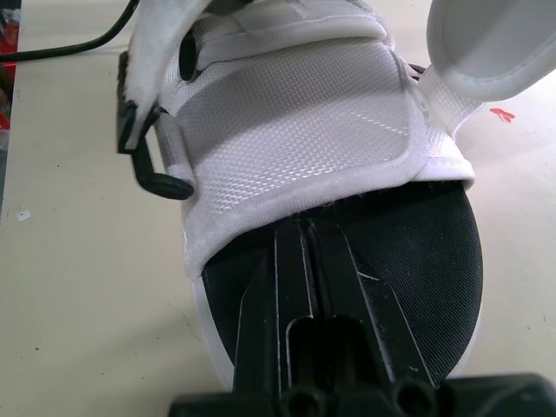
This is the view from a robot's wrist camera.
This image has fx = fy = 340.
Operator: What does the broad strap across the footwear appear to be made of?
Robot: It appears to be made of woven synthetic fabric.
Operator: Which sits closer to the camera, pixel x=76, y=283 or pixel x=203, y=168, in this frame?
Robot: pixel x=203, y=168
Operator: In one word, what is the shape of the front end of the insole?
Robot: Rounded
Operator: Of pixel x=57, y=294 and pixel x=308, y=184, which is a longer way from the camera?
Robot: pixel x=57, y=294
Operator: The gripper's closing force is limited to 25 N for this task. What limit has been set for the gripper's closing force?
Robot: The closing force is limited to 25 N.
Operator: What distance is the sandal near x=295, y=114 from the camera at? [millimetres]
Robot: approx. 98 millimeters
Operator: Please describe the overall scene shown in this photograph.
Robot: A white sandal with a broad textured strap and a dark insole rests on a pale, cream-coloured surface. The black jaws of a gripper extend from the bottom edge of the image over the insole. A black cable is visible in the upper left, and a small red mark appears on the surface at the right.
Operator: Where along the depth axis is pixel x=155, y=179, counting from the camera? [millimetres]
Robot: approx. 85 millimeters
